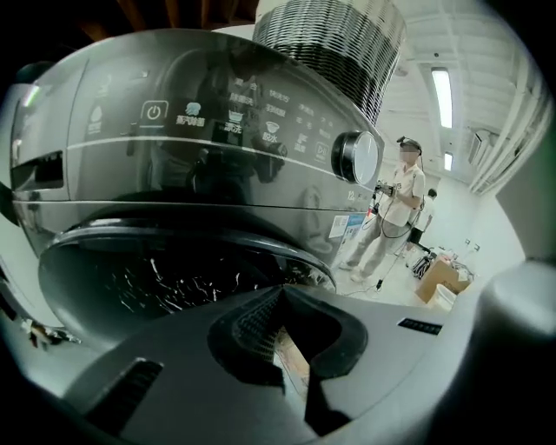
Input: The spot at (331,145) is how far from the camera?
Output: 114 millimeters.
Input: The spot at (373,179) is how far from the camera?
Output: 184 millimeters.
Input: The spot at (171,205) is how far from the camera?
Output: 75 millimeters.
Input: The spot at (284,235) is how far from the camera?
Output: 134 millimeters.
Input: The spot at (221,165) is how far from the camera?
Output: 81 millimeters.
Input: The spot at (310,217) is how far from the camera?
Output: 141 millimeters.
